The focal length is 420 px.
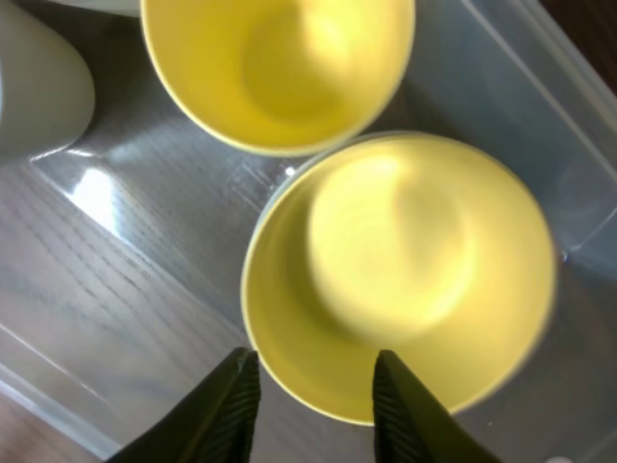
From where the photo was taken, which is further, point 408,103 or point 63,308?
point 63,308

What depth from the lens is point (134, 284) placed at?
0.744ft

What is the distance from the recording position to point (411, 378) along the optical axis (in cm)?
7.8

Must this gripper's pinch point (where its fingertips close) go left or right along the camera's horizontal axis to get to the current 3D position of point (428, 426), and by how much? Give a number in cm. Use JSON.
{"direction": "right", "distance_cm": 1.8}

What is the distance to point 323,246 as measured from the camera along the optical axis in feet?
0.628

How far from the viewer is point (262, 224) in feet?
0.512

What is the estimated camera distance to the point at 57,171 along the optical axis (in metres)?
0.210

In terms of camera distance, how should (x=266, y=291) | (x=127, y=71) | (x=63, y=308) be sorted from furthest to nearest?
(x=63, y=308) > (x=127, y=71) > (x=266, y=291)

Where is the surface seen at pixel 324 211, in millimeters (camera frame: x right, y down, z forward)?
(7, -9, 186)

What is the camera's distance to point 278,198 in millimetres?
152

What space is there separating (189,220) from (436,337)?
5.34 inches

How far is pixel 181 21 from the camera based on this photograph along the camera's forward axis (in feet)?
0.399

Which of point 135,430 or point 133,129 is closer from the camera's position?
point 133,129

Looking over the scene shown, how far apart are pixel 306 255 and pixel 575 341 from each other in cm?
17.6

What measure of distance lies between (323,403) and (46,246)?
0.165m

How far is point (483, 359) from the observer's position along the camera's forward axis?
176 millimetres

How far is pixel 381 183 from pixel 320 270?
1.92 inches

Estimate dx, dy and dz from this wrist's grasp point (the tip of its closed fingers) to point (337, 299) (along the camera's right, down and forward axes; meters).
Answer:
(0.013, -0.002, 0.105)

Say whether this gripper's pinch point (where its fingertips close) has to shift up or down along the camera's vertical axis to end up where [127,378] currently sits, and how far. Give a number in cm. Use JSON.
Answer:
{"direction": "down", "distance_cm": 5.1}

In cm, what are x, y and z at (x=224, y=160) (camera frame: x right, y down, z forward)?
(-4.2, -3.6, 20.9)

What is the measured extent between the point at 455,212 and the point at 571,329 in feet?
0.403

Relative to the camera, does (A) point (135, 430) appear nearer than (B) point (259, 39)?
No

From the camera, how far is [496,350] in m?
0.174

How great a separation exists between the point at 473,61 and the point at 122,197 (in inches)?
7.38

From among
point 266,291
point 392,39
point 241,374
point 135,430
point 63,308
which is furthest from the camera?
point 135,430

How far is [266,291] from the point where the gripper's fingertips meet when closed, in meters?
0.082

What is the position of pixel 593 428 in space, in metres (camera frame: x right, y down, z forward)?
(0.180, 0.125, 0.260)
